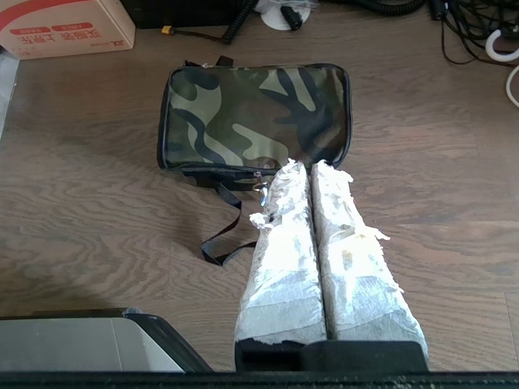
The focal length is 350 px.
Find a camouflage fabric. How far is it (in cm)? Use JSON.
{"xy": [256, 116], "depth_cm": 57.6}
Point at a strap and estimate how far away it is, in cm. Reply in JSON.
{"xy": [225, 193], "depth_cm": 60.0}
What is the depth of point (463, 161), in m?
0.687
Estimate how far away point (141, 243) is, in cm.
70.6
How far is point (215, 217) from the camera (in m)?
0.706
